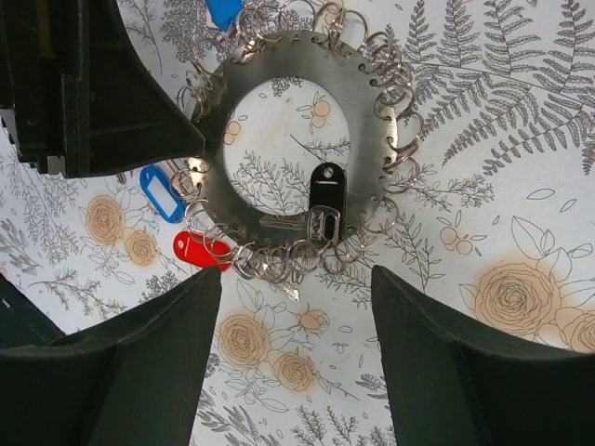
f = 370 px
Suppose a check flags an error unless the red tag near (189, 248) sits right of the gripper from the camera's view. Would the check pass? no
After mirroring the image left-to-right, is the blue key near (155, 188) on the right or left side? right
If the goal is to get the blue key near (155, 188) nearer the photo's vertical midline, should I tap its right or left side? left
